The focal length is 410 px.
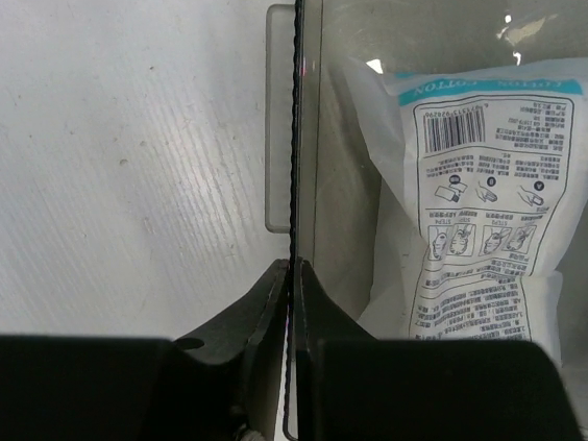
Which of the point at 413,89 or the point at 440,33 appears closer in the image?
the point at 413,89

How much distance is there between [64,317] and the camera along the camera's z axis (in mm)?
199

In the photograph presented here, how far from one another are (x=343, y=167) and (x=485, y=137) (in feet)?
0.200

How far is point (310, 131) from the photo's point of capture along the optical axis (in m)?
0.172

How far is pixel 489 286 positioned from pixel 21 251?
20.1 cm

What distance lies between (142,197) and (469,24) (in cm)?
15.5

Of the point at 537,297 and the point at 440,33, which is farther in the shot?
the point at 440,33

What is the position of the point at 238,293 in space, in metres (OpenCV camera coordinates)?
(-0.026, 0.035, 0.194)

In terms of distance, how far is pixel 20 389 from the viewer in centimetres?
3.2

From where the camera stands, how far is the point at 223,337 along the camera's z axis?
3.09 inches

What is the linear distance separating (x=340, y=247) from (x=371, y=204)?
0.077ft

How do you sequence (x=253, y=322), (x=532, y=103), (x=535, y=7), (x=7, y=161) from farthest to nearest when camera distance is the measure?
(x=7, y=161)
(x=535, y=7)
(x=532, y=103)
(x=253, y=322)

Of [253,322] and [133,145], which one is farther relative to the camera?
[133,145]

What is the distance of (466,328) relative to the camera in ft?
0.465

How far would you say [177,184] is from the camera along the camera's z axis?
181mm

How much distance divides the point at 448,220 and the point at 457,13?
8.7cm

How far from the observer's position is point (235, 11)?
0.161 metres

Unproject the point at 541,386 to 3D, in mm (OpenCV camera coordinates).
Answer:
(20, 13, 32)

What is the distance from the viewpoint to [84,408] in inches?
1.21

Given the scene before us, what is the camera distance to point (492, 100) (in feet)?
0.415

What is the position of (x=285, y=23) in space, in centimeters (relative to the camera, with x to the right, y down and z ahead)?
(-0.3, -7.8, 16.2)

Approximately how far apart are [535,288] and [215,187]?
132 mm

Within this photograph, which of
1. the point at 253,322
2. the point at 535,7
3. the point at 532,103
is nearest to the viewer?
the point at 253,322
